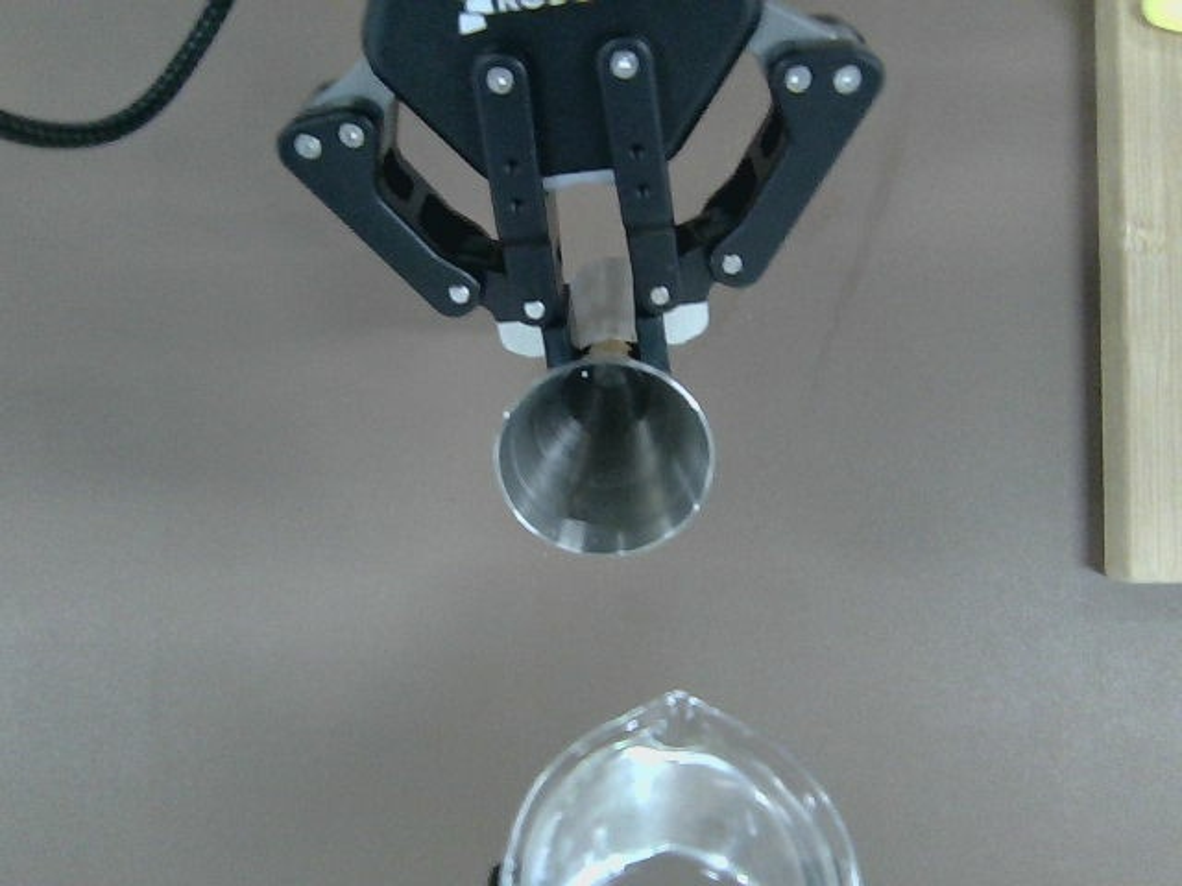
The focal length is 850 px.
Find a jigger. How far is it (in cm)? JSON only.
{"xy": [603, 462], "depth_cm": 22.2}
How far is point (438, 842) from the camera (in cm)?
37.2
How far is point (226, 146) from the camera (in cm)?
38.3
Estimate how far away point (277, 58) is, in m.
0.383
